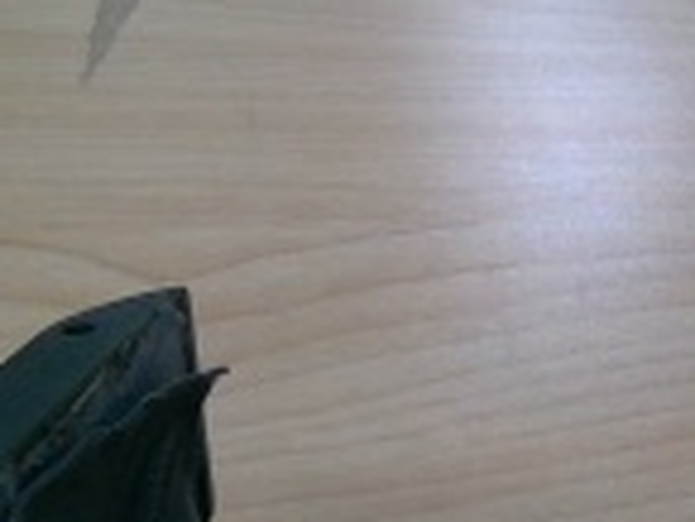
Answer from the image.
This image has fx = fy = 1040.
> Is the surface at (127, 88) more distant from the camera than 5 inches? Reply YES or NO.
YES
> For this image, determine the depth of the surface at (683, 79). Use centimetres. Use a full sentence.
In this image, the depth of the surface at (683, 79) is roughly 24.8 centimetres.
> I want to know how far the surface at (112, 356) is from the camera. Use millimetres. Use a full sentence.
The surface at (112, 356) sits 85 millimetres from the camera.
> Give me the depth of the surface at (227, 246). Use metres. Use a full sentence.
The z-distance from the camera to the surface at (227, 246) is 0.197 metres.
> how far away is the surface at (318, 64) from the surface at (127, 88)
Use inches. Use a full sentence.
Measured point to point, the surface at (127, 88) and the surface at (318, 64) are 1.7 inches apart.
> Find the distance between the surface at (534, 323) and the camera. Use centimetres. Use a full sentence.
The z-distance from the camera to the surface at (534, 323) is 18.1 centimetres.
